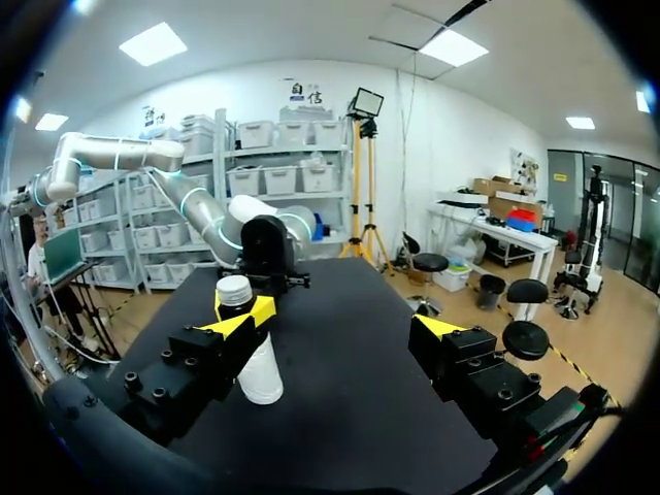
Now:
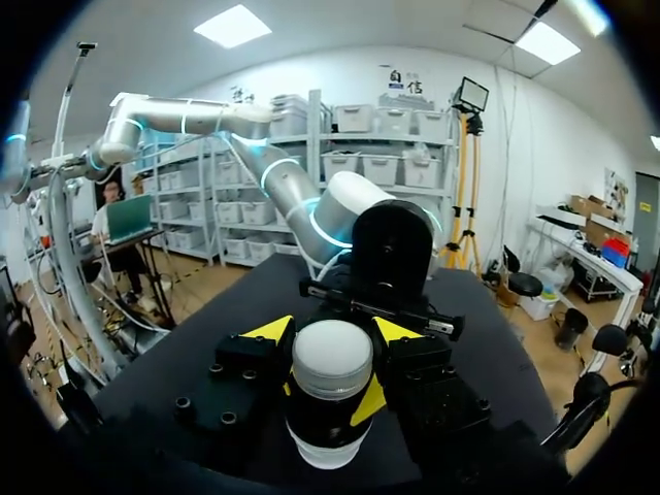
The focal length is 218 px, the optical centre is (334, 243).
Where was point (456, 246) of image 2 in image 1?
[358, 240]
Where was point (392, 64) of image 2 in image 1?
[295, 77]
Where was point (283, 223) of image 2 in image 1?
[198, 240]
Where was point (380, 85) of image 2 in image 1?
[282, 97]
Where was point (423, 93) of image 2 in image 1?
[322, 102]
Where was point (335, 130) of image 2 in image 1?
[239, 146]
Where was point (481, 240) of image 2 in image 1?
[384, 231]
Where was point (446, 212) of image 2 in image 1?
[345, 211]
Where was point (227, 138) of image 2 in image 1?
[149, 171]
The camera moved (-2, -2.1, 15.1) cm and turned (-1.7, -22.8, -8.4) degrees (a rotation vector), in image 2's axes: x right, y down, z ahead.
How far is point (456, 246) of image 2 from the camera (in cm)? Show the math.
Match in image 1: (358, 240)
Lens distortion: too large to triangulate
Depth ≈ 147.2 cm
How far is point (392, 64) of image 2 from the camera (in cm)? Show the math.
Match in image 1: (295, 77)
Lens distortion: too large to triangulate
Depth ≈ 163.8 cm
